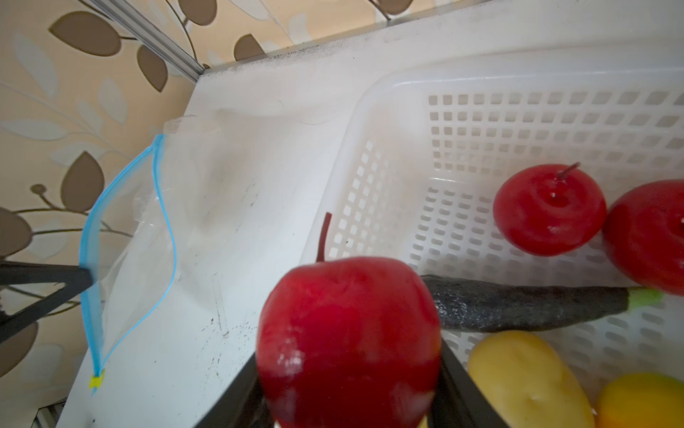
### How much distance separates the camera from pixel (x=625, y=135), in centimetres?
I'd say 14.3 cm.

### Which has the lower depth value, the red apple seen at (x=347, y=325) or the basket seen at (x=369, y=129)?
The red apple.

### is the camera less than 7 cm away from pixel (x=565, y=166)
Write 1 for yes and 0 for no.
0

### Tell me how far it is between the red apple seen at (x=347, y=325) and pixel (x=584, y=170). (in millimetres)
Roughly 209 mm.

